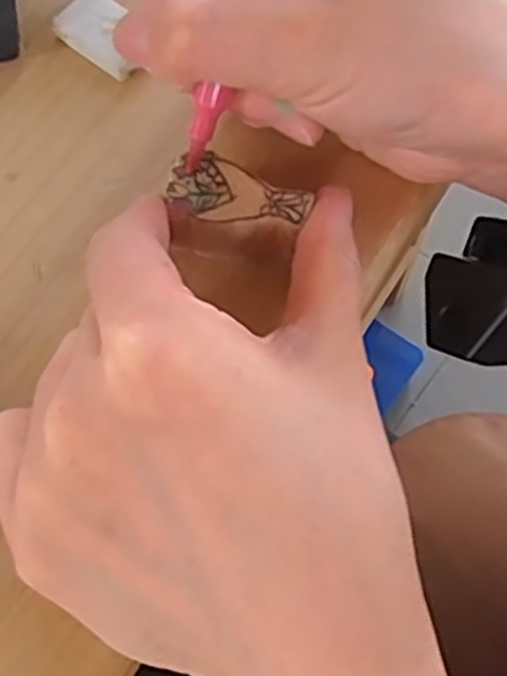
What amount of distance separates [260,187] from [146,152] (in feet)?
0.15

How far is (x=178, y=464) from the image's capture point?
5.98 inches

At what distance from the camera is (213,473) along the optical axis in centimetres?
15.2

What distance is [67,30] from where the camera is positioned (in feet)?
0.81

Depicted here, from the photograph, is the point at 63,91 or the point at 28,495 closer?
the point at 28,495

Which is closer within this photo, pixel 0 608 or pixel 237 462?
pixel 237 462

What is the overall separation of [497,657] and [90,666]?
0.19m

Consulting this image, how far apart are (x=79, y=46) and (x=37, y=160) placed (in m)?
0.04

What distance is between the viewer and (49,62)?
24.8 centimetres

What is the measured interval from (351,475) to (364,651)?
3.4 centimetres

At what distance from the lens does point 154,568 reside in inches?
6.31

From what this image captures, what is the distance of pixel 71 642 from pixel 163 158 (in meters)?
0.13

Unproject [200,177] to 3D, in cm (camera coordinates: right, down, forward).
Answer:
(-1.4, -4.3, 20.8)

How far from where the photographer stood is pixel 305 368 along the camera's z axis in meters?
0.17

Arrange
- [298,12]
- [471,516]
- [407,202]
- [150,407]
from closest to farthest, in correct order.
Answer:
[150,407] < [298,12] < [407,202] < [471,516]

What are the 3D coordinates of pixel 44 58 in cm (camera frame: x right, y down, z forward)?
(-6.8, -9.1, 24.9)

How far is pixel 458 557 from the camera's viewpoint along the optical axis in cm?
32.5

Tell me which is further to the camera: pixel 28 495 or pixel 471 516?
pixel 471 516

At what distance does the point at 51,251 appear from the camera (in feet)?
0.73

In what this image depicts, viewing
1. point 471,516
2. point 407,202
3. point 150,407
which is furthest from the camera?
point 471,516

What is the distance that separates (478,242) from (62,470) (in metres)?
0.16

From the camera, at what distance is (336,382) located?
0.17 meters

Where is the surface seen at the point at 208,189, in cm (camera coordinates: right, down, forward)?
(-1.2, -4.0, 20.7)
